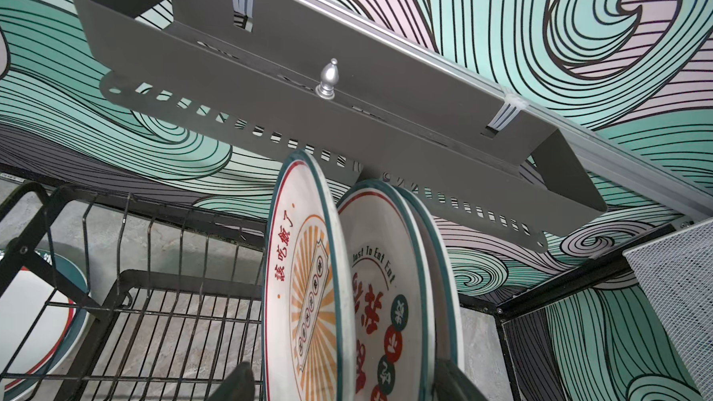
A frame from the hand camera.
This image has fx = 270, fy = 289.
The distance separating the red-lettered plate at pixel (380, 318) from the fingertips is 0.06 meters.
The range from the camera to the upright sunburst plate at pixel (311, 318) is 0.17 meters.
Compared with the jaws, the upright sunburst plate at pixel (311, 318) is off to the left.
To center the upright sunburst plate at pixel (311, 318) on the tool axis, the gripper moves 0.02 meters to the left and 0.04 meters down.
